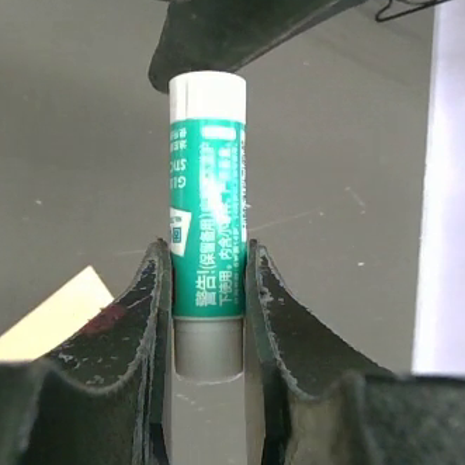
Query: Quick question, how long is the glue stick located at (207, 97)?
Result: 7.3 centimeters
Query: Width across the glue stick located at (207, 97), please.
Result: 1.8 centimeters
